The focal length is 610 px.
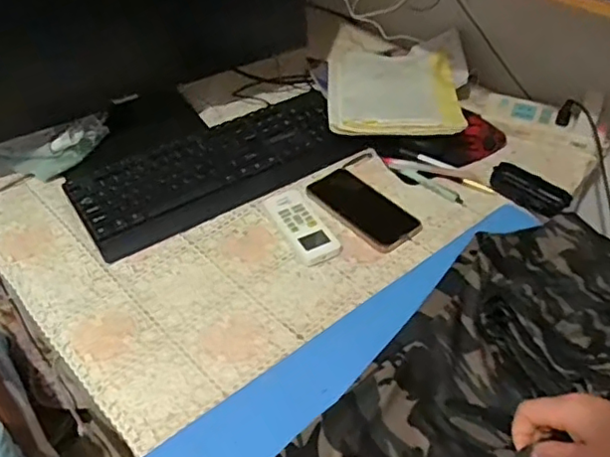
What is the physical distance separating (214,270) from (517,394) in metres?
0.39

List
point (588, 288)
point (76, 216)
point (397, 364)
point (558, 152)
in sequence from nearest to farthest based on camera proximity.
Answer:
point (397, 364)
point (588, 288)
point (76, 216)
point (558, 152)

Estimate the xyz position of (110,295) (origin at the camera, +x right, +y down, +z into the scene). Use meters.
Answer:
(-0.238, 0.082, 0.749)

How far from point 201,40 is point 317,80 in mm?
211

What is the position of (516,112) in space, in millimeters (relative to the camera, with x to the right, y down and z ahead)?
(343, -187, 987)

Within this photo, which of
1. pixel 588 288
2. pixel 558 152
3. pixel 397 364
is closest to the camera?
pixel 397 364

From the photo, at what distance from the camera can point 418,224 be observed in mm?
838

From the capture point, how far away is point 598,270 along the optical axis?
737mm

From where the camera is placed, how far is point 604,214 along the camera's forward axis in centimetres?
103.5

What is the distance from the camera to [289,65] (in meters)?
1.11

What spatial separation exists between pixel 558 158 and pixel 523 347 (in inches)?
17.78

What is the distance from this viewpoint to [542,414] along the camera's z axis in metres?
0.47

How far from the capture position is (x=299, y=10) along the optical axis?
977mm

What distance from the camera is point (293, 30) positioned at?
3.269 ft

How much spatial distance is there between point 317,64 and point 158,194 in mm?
454

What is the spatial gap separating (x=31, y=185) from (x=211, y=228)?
0.959ft

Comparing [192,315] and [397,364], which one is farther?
[192,315]

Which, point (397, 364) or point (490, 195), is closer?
point (397, 364)

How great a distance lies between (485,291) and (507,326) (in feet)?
0.15

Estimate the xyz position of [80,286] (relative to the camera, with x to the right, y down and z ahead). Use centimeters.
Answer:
(-28.0, 7.2, 76.0)

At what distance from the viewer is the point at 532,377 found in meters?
0.63

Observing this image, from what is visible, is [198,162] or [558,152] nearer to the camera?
[198,162]

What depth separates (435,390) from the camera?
2.043ft
